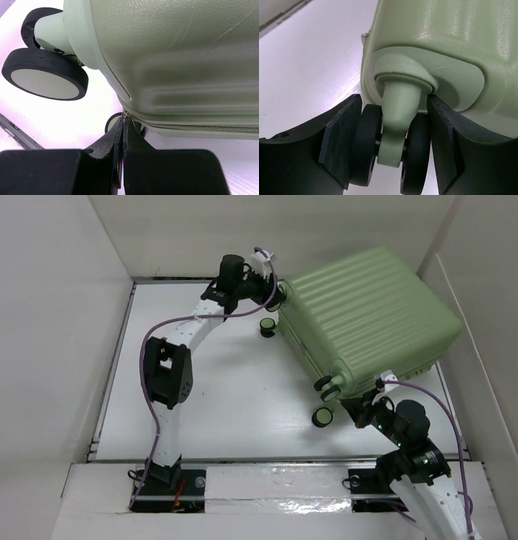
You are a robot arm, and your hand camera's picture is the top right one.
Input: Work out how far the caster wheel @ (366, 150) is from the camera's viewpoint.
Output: Looks like 10.8 centimetres.
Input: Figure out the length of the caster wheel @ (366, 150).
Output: 4.7 centimetres or so.
